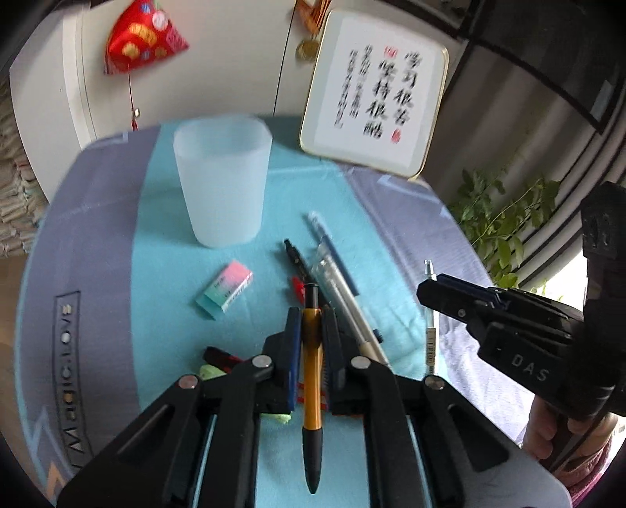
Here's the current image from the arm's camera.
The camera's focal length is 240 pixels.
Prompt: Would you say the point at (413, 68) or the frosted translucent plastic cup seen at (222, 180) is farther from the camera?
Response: The point at (413, 68) lies farther out.

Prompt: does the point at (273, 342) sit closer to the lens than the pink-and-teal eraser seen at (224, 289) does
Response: yes

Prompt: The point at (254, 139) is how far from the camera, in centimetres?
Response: The point at (254, 139) sits about 16.4 cm away.

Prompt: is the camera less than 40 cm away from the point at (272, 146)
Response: yes

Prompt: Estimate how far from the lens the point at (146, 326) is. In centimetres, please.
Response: Roughly 14.6 cm.

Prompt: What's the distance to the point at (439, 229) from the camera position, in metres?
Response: I'd estimate 0.286 m.

